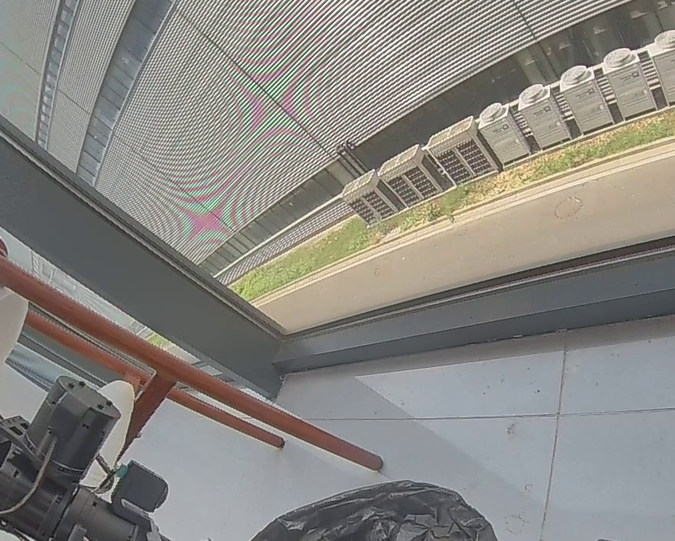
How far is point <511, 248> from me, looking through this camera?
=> It's roughly 58.4 cm from the lens.
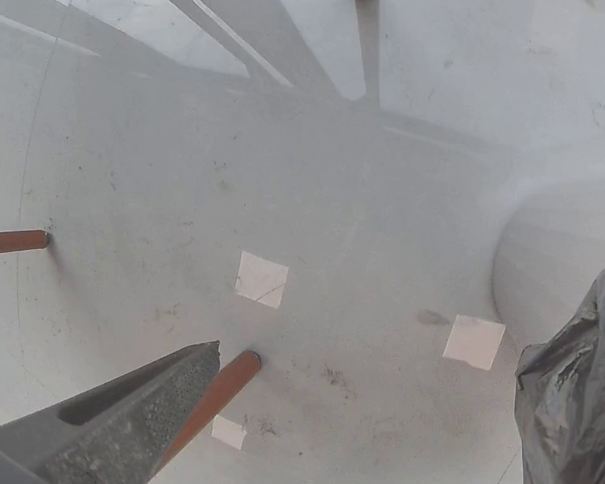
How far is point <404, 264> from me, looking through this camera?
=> It's roughly 29.7 cm from the lens.
